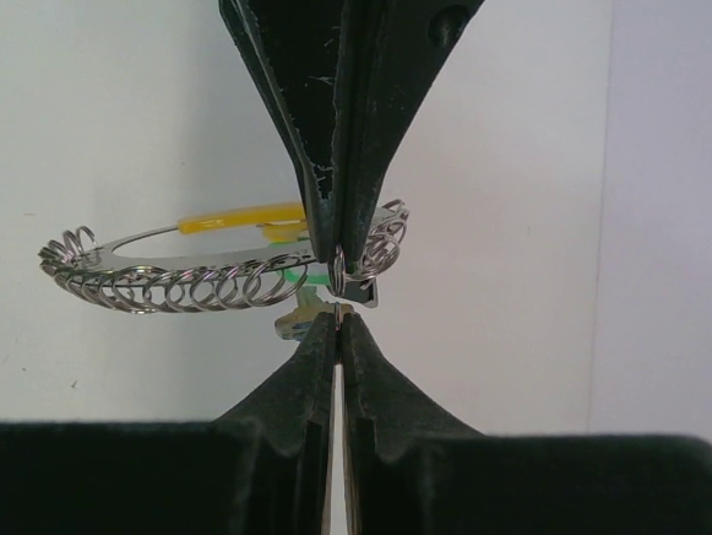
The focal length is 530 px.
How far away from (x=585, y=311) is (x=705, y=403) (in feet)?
0.534

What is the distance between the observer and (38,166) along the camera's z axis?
0.893ft

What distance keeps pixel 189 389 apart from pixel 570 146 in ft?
1.751

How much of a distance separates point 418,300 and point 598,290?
347mm

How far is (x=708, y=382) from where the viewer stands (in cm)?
60.1

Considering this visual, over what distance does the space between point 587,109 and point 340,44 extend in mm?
669

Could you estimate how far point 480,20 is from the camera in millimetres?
521

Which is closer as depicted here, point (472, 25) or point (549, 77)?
point (472, 25)

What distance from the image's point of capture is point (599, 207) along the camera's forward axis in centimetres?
70.0

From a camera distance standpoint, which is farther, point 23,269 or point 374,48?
point 23,269

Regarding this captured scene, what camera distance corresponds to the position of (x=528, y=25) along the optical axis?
1.900 ft

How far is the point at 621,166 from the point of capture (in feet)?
2.260

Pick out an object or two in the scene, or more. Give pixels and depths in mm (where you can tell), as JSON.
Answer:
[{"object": "keyring", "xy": [175, 281]}, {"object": "white table", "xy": [65, 115], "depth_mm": 280}]

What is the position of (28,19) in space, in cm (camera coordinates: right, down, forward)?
(-17.1, -12.9, 26.7)

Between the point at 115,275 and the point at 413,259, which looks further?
the point at 413,259

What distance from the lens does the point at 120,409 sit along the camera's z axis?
0.305 m

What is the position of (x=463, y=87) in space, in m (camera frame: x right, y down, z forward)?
(0.103, -0.173, 0.507)

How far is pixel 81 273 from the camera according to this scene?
0.177 meters
